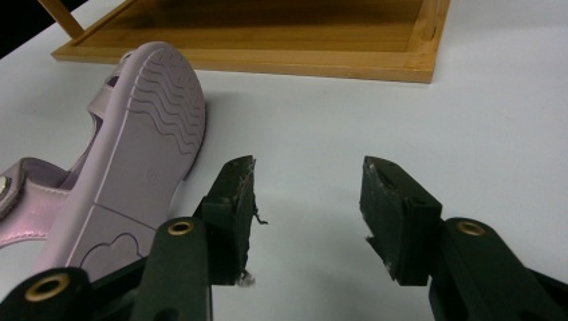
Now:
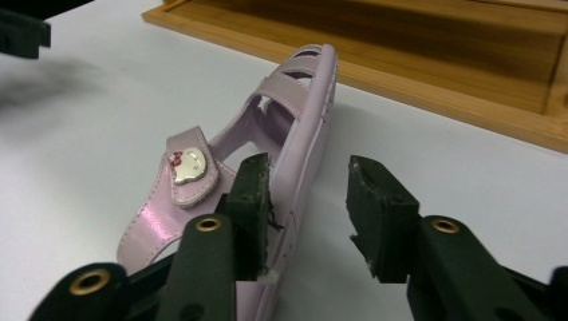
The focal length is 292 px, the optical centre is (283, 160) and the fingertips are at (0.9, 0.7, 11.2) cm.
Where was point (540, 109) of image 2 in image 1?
[404, 46]
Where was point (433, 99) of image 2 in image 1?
[306, 64]
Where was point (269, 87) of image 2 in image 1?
[95, 102]
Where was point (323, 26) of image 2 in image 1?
[216, 21]
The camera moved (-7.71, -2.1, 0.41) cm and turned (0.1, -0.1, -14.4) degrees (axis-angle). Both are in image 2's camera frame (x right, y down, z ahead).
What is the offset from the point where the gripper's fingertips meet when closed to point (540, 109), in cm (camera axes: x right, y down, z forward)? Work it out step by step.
Match in image 1: (404, 46)
Lens distortion: small
Without the rotation = (404, 46) rotated by (-0.1, 0.1, 14.4) degrees = (429, 80)
Disparity in x = 429 - 540 = -111 px
Pixels from centre = 429 - 283 = 146 px
Depth = (focal length · move right - pixels from centre · move ahead) / disparity = (292 · (-7.71) - 146 · 0.41) / (-111) = (-2251.32 - 59.86) / (-111) = -2311.18 / (-111) = 20.8 cm
Right of the camera ≈ 18.5 cm
Down from the camera ≈ -3.7 cm
Offset = (right, down, depth) - fingertips = (18.5, -3.7, 20.8) - (0.9, 0.7, 11.2) = (17.6, -4.4, 9.6) cm
Would the fingertips close on that exact spot? no
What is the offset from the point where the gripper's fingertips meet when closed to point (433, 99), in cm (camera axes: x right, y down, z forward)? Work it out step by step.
Match in image 1: (306, 64)
Lens distortion: small
Without the rotation = (306, 64) rotated by (-0.1, 0.1, 14.4) degrees = (330, 73)
Disparity in x = 330 - 433 = -103 px
Pixels from centre = 330 - 283 = 47 px
Depth = (focal length · move right - pixels from centre · move ahead) / disparity = (292 · (-7.71) - 47 · 0.41) / (-103) = (-2251.32 - 19.27) / (-103) = -2270.59 / (-103) = 22.0 cm
Right of the camera = (x - centre x) · depth / focal length = (433 - 283) · 22.0 / 292 = 11.3 cm
Down from the camera = (y - centre y) · depth / focal length = (99 - 160) · 22.0 / 292 = -4.6 cm
Offset = (right, down, depth) - fingertips = (11.3, -4.6, 22.0) - (0.9, 0.7, 11.2) = (10.4, -5.3, 10.8) cm
Would the fingertips close on that exact spot? no
